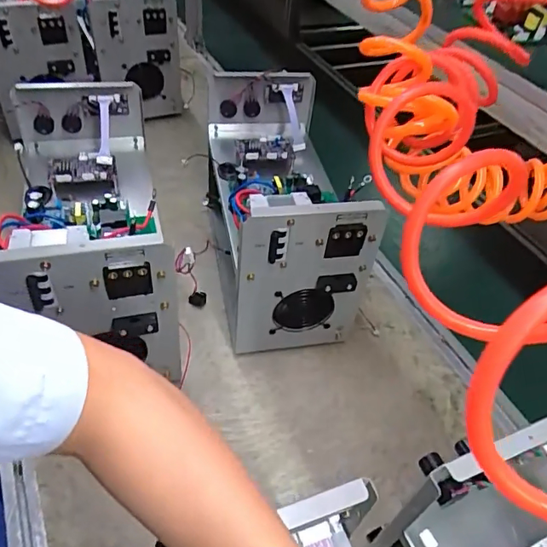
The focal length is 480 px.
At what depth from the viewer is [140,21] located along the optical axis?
1.038 meters

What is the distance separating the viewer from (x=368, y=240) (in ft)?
1.970

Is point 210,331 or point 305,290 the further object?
point 210,331

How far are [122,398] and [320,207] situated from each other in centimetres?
36.0

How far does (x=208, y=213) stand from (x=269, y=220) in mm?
436

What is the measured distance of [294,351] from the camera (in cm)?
75.2

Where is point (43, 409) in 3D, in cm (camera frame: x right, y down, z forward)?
(-11.1, 6.6, 23.3)

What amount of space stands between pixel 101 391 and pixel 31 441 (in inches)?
1.57

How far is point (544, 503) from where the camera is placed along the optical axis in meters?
0.162

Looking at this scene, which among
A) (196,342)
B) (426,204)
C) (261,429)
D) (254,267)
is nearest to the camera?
(426,204)

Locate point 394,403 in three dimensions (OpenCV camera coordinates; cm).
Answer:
(17.6, 19.0, 70.6)

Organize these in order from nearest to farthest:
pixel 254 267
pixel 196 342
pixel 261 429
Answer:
1. pixel 254 267
2. pixel 261 429
3. pixel 196 342

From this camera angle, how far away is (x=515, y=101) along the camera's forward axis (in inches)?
20.56

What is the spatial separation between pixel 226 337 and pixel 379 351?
0.241 metres

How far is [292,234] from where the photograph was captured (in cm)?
57.0

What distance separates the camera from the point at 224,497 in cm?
25.0

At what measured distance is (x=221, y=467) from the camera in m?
0.259

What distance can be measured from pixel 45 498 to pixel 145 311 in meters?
0.254

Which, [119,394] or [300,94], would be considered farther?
[300,94]

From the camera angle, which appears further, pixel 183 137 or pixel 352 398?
pixel 183 137

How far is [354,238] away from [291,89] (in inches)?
13.40

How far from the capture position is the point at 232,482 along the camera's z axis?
257mm

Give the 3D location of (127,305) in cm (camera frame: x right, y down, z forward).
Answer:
(-16.5, 3.6, 54.6)
